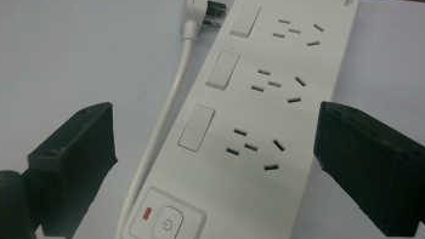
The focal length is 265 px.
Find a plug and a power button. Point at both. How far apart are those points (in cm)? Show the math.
Plug: pixel (197, 6), depth ≈ 20.2 cm
Power button: pixel (169, 222), depth ≈ 14.7 cm
Offset across the image ≈ 14.1 cm
Depth offset = 20.2 - 14.7 = 5.5 cm
Straight-line distance = √(offset across the image² + depth offset²) = √(14.1² + 5.5²) = 15.1 cm
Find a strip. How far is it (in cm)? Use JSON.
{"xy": [273, 106], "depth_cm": 16.3}
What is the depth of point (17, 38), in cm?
28.1
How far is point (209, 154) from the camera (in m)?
0.159
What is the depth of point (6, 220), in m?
0.051
